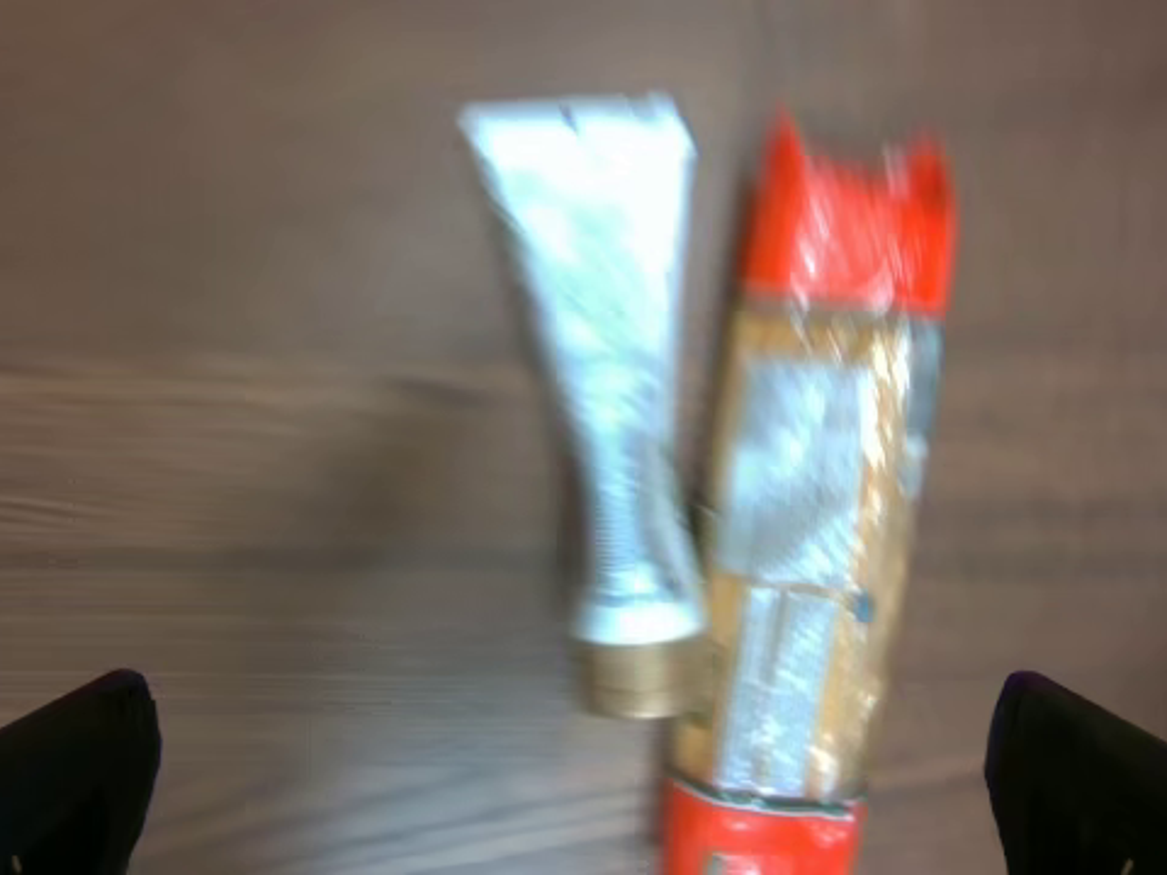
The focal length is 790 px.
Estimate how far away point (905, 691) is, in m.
0.33
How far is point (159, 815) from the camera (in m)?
0.32
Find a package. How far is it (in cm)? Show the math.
Location: (835, 331)
Edge pixels: (708, 491), (913, 521)
Size in pixels = sqrt((913 - 708)**2 + (521 - 491)**2) = 207 px
Physical size ~ 7.5 cm
Distance from the camera = focal length * physical size / size in pixels = 790 * 7.5 / 207 = 28.6 cm
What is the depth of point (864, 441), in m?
0.28
